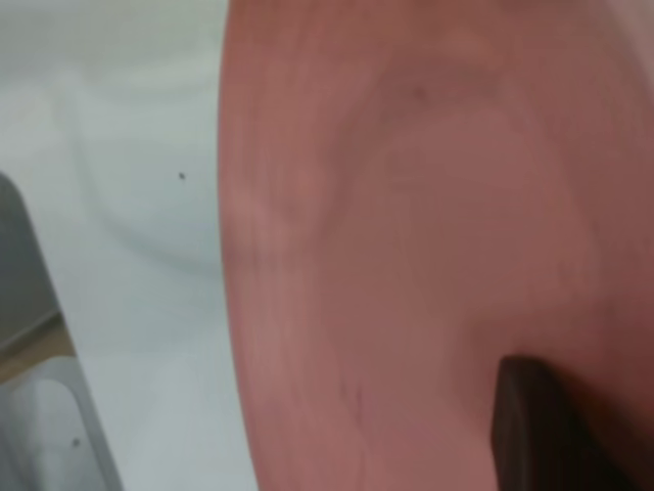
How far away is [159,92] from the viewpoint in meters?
0.34

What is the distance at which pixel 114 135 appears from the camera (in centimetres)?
34.5

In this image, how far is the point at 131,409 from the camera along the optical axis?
30.6 centimetres

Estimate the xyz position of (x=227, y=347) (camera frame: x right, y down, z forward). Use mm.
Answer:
(-46, 47, 302)

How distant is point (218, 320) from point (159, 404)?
0.05 meters

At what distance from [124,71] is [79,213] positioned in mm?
85

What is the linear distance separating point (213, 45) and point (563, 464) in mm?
306

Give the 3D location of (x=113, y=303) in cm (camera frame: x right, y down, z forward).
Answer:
(-10.7, 2.7, 32.2)

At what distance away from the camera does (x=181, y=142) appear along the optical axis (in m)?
0.33

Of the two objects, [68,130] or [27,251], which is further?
[27,251]

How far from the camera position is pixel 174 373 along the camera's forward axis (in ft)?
1.00

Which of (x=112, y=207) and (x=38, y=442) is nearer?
(x=112, y=207)

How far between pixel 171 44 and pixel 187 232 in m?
0.11

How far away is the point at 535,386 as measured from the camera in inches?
4.35

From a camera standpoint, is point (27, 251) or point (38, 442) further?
point (27, 251)

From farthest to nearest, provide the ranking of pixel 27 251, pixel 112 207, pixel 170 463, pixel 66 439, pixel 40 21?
pixel 27 251
pixel 66 439
pixel 40 21
pixel 112 207
pixel 170 463

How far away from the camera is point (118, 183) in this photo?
0.34 meters

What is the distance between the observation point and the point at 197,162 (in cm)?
32.9

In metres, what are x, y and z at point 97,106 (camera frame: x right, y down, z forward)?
(-0.126, -0.081, 0.352)

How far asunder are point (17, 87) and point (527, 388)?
35.7 cm

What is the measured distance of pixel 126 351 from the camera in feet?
1.03

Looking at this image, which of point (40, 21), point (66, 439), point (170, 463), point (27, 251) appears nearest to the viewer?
point (170, 463)

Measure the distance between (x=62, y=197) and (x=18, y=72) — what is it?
0.293 feet
